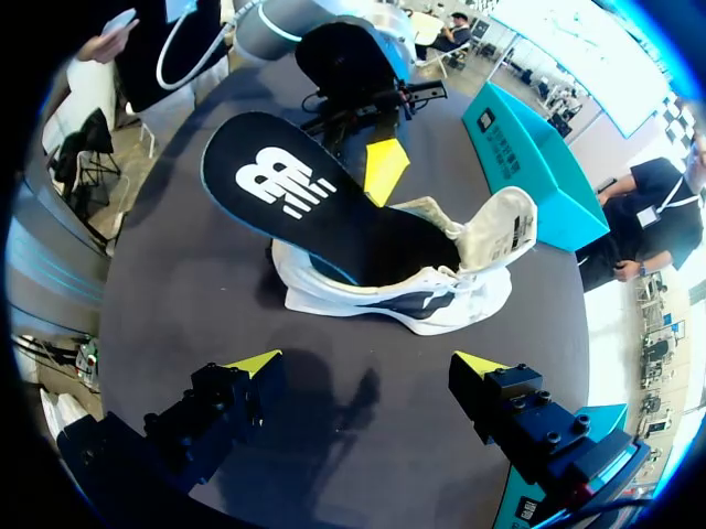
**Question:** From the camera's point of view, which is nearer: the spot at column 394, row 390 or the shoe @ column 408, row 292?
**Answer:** The shoe @ column 408, row 292

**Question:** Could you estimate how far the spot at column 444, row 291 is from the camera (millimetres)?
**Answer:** 206 mm

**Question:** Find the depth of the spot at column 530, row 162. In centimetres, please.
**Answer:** 29.2 cm

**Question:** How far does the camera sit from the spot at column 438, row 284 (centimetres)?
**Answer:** 18.7 cm

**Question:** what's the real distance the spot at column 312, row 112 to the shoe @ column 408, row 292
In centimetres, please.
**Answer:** 38.5 cm

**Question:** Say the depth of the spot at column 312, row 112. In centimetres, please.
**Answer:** 35.7 cm

